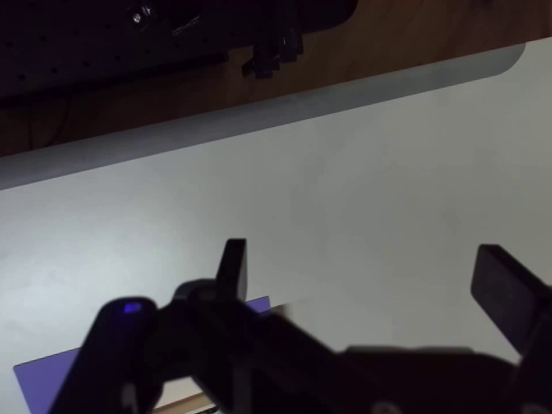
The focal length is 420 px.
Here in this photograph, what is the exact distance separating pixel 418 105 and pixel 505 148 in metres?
0.164

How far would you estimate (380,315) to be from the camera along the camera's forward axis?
641 mm

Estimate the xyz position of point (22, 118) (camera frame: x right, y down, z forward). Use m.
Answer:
(-0.658, -0.229, 1.109)

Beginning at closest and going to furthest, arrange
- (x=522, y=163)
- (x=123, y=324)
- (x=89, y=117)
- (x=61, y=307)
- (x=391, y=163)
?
(x=123, y=324) < (x=61, y=307) < (x=391, y=163) < (x=522, y=163) < (x=89, y=117)

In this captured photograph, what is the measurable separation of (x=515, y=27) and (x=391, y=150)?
1182 mm

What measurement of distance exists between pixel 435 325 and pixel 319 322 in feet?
0.653

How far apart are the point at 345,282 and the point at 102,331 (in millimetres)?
539

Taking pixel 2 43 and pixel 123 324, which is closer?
pixel 123 324

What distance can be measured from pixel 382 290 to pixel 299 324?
0.135m

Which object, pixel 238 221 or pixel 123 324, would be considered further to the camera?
pixel 238 221

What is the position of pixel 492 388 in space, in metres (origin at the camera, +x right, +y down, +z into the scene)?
(0.044, 0.037, 0.084)

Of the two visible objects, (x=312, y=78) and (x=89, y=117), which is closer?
(x=89, y=117)

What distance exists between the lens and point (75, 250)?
51.1cm

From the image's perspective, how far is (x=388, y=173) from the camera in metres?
0.593

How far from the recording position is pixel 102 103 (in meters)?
1.149

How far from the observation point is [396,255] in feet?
2.048

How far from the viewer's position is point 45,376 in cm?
53.4

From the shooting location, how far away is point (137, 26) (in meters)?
0.469

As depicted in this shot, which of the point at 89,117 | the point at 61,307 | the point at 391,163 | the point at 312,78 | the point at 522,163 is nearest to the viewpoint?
the point at 61,307

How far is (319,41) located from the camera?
1267mm

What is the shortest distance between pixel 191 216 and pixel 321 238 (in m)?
0.181

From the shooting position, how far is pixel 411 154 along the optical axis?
59.5 centimetres

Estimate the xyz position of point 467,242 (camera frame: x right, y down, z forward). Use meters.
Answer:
(0.299, 0.056, 0.651)
